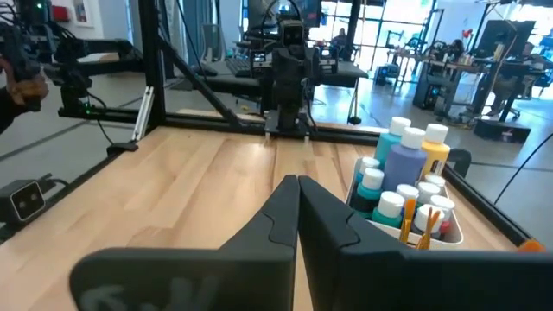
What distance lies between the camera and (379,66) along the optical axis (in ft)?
16.253

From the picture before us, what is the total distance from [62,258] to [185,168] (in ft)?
0.861

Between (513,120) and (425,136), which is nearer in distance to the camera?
(425,136)

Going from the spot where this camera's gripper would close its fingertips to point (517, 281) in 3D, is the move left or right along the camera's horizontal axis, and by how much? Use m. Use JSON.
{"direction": "right", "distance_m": 0.021}

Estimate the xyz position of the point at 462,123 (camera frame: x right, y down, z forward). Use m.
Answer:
(2.760, -0.481, 4.054)

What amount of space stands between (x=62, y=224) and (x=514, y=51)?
494.1 cm

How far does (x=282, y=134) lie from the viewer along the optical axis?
0.761m

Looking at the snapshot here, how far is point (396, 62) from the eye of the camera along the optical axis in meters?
4.910

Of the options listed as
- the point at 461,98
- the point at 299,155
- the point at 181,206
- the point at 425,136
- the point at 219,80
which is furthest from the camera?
the point at 461,98

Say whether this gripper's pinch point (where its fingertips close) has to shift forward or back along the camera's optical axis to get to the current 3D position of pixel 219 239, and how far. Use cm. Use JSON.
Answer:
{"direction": "forward", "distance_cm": 28.3}

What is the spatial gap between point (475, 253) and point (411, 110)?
16.756 feet

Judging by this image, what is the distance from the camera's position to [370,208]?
1.307 ft

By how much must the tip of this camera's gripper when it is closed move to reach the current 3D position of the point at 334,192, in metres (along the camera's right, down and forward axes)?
(0.106, 0.049, 0.428)

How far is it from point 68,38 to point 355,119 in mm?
1147

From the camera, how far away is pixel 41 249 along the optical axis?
34.9 centimetres

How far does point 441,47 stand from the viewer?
4317 mm

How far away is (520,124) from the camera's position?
150.60 inches

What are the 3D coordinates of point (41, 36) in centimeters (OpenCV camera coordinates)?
(-56.6, -29.2, 67.2)

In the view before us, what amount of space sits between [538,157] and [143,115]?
420.7 centimetres

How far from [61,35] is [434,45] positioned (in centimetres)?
503.4

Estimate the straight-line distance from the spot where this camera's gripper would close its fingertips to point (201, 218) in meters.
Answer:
0.354

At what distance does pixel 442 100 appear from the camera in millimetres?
4444

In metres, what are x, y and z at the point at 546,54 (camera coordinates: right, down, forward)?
(3.686, -1.379, 3.754)

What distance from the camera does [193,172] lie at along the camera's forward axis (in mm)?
559

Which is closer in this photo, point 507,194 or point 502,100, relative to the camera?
point 507,194

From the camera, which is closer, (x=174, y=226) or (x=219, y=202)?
(x=174, y=226)

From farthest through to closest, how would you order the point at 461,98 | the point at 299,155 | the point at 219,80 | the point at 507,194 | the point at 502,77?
the point at 461,98, the point at 502,77, the point at 507,194, the point at 219,80, the point at 299,155
